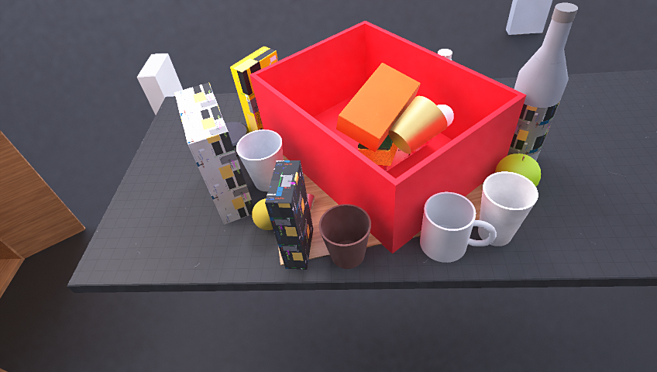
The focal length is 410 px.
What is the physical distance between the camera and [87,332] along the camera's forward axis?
1.449 m

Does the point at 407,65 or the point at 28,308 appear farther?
the point at 28,308

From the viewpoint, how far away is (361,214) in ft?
2.132

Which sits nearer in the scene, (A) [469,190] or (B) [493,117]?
(B) [493,117]

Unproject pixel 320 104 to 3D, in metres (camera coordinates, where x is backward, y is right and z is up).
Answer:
(-0.945, -0.019, 0.190)

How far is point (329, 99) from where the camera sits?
3.136 ft

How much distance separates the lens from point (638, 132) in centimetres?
83.0

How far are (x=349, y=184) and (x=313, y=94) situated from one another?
1.035 ft

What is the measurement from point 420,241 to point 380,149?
0.173 m

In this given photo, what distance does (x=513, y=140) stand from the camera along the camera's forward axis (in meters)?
0.747

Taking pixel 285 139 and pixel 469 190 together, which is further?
pixel 285 139

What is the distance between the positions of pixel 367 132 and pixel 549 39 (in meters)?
0.310

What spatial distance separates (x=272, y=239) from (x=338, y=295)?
31.54 inches

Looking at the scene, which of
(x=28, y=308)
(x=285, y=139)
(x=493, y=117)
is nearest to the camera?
(x=493, y=117)

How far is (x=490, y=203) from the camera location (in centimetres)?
60.6

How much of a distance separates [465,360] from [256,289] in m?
0.884

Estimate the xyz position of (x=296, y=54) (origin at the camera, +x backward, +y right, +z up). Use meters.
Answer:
(-0.828, -0.065, 0.267)

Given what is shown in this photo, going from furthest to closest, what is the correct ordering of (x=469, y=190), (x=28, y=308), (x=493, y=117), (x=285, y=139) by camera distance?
(x=28, y=308), (x=285, y=139), (x=469, y=190), (x=493, y=117)

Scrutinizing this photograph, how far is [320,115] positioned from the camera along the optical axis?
0.958 metres

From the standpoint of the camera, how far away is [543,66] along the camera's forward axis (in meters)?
0.642

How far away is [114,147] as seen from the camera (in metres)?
2.151

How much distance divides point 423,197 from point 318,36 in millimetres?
2387

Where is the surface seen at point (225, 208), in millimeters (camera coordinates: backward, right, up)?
(-734, -187, -41)
